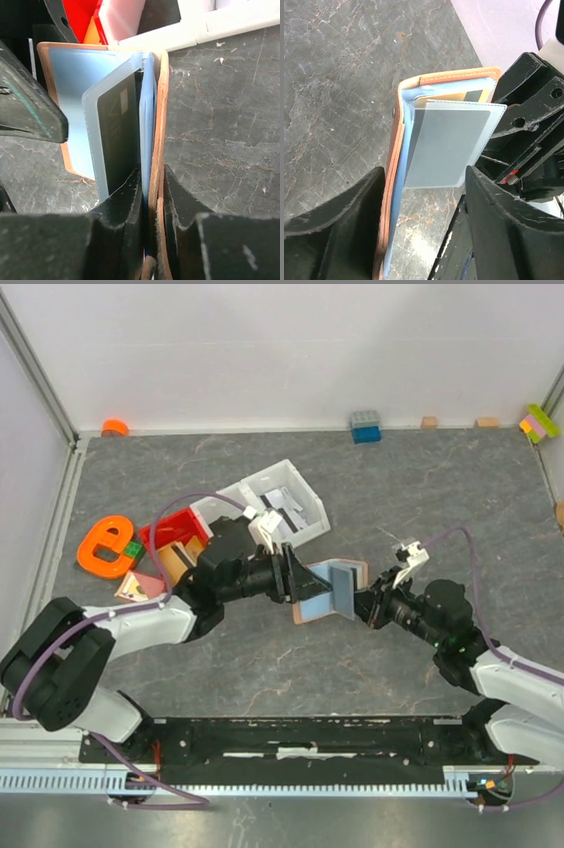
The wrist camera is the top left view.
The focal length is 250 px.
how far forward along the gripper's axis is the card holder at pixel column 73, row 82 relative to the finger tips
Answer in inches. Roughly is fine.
2 inches

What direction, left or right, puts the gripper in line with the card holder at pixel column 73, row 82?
left

